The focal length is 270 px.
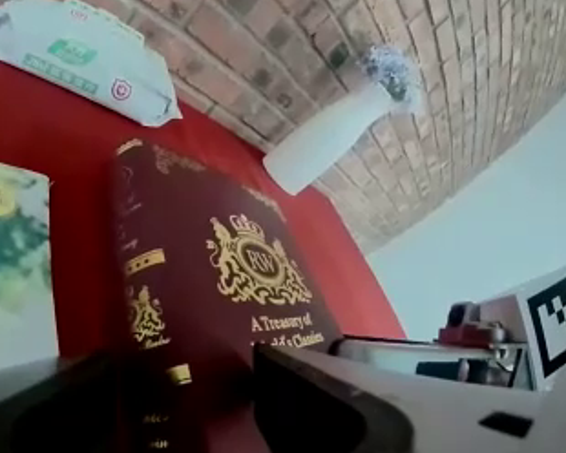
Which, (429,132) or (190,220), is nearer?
(190,220)

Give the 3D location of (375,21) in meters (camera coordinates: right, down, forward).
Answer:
(0.183, -0.346, 0.431)

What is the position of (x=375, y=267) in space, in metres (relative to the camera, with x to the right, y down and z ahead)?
(0.543, 0.237, 1.683)

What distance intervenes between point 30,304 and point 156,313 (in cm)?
4.9

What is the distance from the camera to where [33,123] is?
0.125 metres

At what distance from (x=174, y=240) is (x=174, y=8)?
13.25 inches

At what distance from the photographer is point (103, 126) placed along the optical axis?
0.613 ft

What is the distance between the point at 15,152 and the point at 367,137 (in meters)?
0.726

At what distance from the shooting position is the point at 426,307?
5.025 feet

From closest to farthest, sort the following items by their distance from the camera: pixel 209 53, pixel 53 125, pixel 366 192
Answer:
pixel 53 125 < pixel 209 53 < pixel 366 192

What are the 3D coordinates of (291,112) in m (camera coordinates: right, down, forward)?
(0.023, -0.217, 0.520)

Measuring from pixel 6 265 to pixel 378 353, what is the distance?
0.648ft

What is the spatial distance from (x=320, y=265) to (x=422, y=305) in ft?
4.501

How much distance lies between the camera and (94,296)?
0.358 feet

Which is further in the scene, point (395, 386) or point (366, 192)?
point (366, 192)

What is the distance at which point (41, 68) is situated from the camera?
0.459 ft

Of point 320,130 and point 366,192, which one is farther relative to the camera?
point 366,192

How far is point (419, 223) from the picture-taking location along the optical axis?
5.263 feet

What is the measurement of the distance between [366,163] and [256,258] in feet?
2.402

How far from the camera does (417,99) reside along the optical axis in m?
0.430

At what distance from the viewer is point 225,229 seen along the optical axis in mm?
134

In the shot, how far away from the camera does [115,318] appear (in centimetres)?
11.4

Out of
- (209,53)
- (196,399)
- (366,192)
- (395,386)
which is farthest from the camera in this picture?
(366,192)
